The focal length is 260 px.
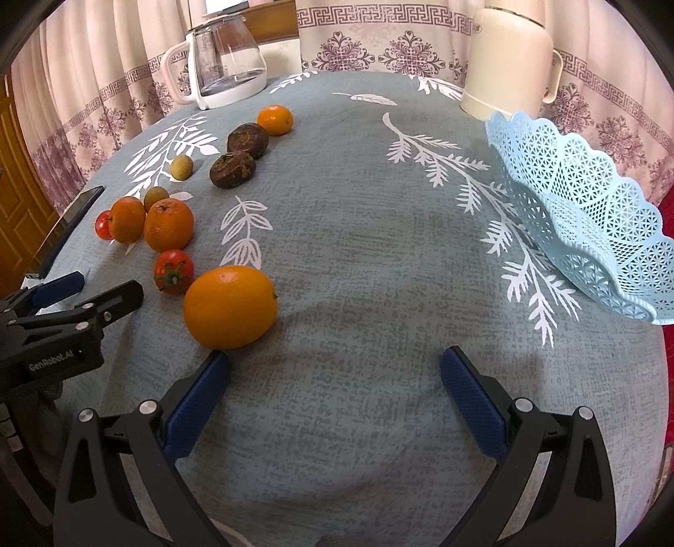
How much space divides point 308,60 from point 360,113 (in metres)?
0.34

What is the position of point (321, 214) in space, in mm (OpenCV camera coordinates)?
(-8, -41, 163)

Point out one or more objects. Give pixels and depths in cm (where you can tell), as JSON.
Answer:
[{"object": "pale-blue lattice basket", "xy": [590, 202]}, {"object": "desk", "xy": [358, 253], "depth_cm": 14.4}]

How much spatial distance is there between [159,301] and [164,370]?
4.7cm

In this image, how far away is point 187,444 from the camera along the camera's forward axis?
0.06 meters

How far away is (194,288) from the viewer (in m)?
0.10

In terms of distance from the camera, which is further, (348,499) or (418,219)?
(418,219)

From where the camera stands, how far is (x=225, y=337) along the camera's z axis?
3.92 inches

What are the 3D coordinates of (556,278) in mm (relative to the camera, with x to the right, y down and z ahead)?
(144, 0, 123)

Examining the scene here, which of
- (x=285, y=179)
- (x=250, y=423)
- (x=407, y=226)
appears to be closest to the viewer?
(x=250, y=423)

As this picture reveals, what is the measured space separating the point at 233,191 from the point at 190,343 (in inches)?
5.11

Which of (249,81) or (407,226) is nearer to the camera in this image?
(407,226)

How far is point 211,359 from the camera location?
9.5cm

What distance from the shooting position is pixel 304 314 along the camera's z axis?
0.12 m

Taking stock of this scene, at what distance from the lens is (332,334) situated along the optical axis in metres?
0.12

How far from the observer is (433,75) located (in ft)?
1.31

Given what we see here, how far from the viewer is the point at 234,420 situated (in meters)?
0.09

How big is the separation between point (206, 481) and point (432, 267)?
0.15 m
